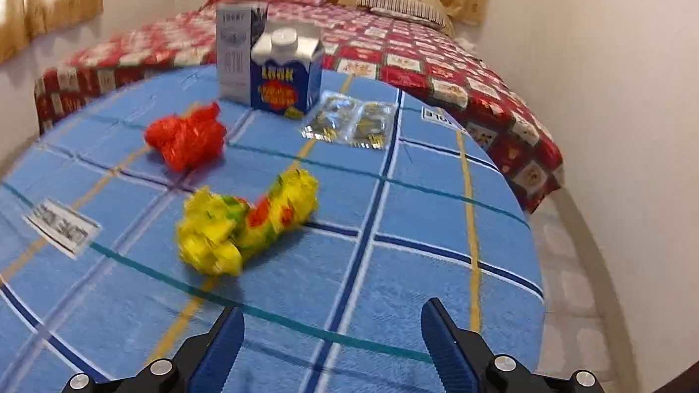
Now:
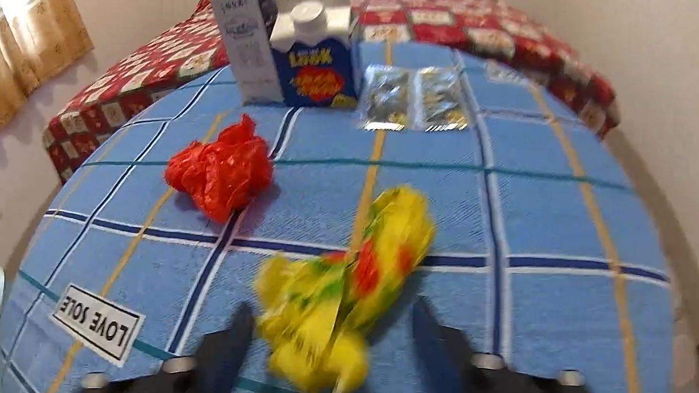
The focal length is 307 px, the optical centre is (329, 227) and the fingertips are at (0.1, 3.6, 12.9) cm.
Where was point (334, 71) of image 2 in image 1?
[292, 88]
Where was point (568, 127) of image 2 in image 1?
[475, 165]
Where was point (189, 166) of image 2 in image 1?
[165, 127]
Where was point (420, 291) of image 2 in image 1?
[299, 241]
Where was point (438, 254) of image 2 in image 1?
[321, 222]
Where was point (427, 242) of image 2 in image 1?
[311, 208]
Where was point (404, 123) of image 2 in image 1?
[334, 137]
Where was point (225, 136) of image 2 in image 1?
[196, 114]
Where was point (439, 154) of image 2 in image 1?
[352, 162]
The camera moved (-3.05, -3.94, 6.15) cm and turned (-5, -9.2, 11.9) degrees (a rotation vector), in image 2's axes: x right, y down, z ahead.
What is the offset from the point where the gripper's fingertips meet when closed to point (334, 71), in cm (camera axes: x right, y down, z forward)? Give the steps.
In image 1: (292, 88)
Lens distortion: too large to triangulate
Depth ≈ 25.2 cm
Right of the camera ≈ 0.5 cm
Down from the camera ≈ -14.1 cm
Offset = (right, down, depth) - fingertips = (0.5, -14.1, 25.2) - (0.1, 3.6, 12.9) = (0.4, -17.7, 12.3) cm
Between the fingers? no
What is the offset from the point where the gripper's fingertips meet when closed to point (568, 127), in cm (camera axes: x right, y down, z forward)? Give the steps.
In image 1: (475, 165)
Lens distortion: too large to triangulate
Depth ≈ 20.1 cm
Right of the camera ≈ 21.5 cm
Down from the camera ≈ -9.0 cm
Offset = (right, down, depth) - fingertips = (21.5, -9.0, 20.1) - (0.1, 3.6, 12.9) = (21.4, -12.6, 7.2) cm
Between the fingers? no
